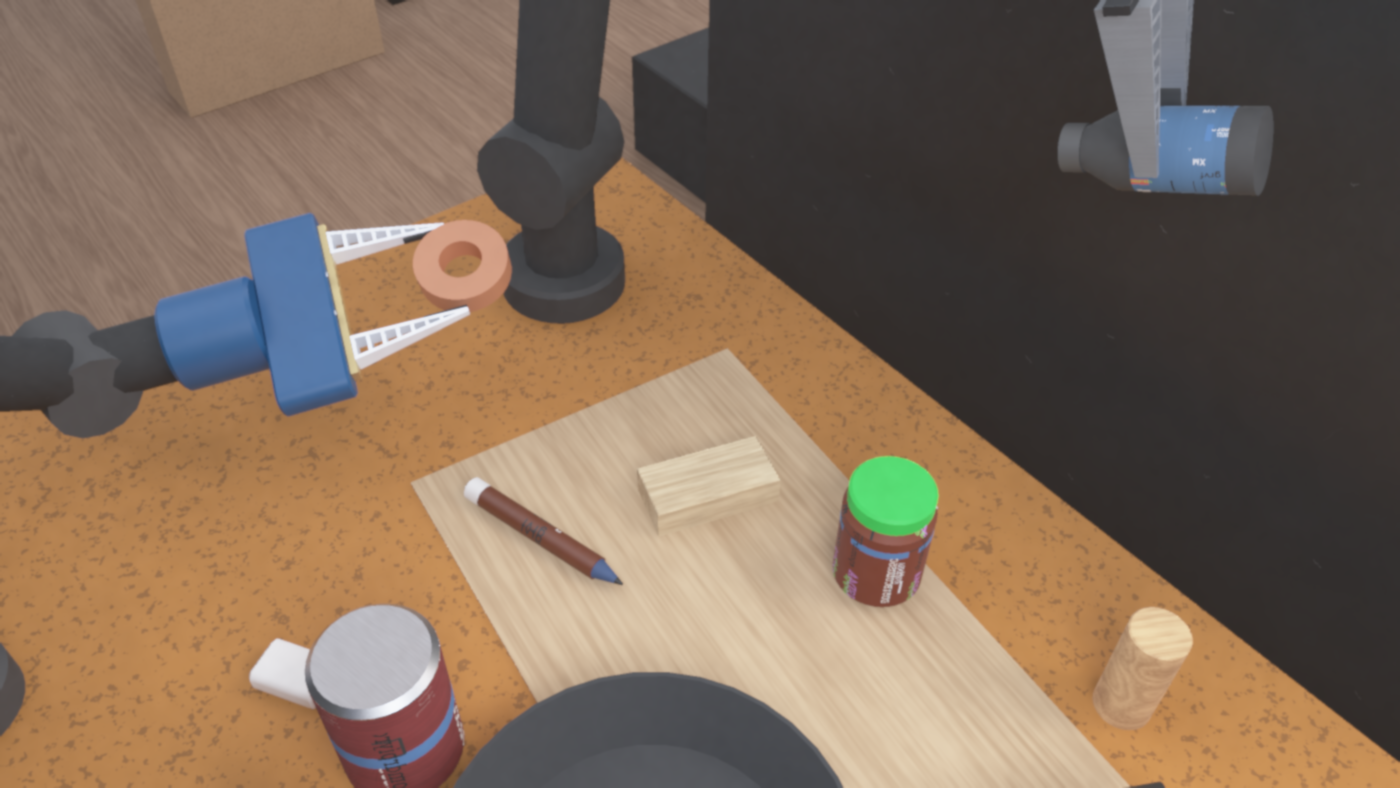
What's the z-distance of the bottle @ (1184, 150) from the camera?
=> 65.7 centimeters.
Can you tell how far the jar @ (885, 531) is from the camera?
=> 72.9 centimeters.
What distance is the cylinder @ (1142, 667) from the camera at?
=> 68.3 centimeters.
